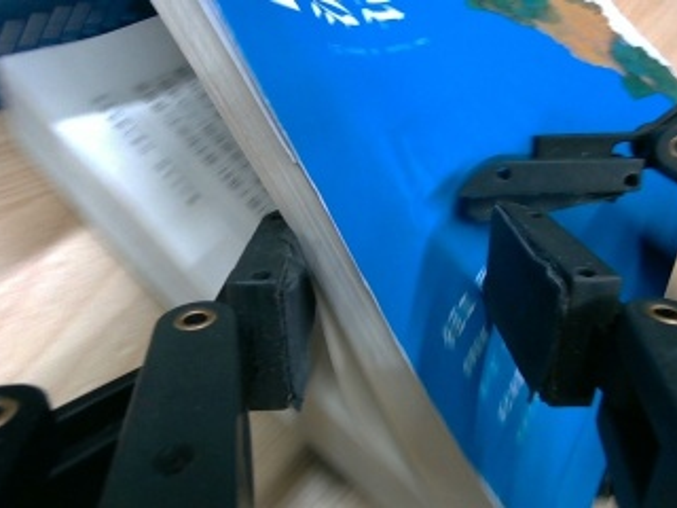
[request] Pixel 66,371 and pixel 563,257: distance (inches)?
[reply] 4.7
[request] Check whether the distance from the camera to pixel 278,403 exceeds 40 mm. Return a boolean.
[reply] True
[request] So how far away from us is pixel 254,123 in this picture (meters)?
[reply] 0.098
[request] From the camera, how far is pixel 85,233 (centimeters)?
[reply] 13.6
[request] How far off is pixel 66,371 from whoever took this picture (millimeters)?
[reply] 122
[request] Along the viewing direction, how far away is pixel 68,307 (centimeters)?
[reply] 12.8
